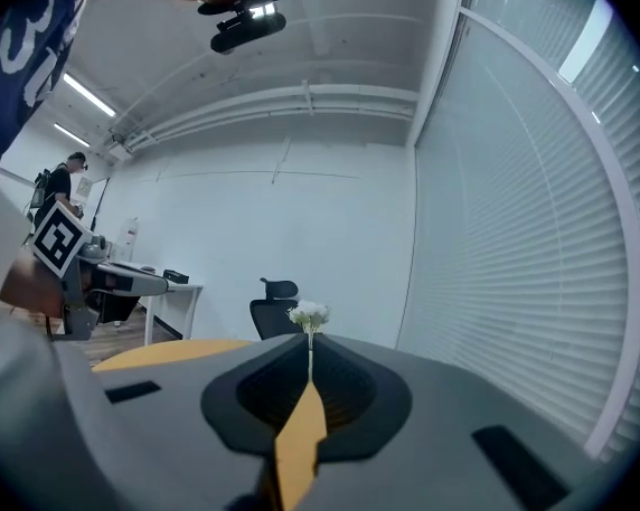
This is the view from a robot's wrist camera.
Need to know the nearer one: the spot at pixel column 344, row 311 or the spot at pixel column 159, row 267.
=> spot at pixel column 344, row 311
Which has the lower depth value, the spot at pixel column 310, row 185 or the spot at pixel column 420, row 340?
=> spot at pixel column 420, row 340
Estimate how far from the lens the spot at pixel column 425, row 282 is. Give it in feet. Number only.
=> 3
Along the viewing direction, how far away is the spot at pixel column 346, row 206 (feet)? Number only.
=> 5
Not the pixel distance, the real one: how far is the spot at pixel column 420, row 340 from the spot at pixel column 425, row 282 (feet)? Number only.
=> 1
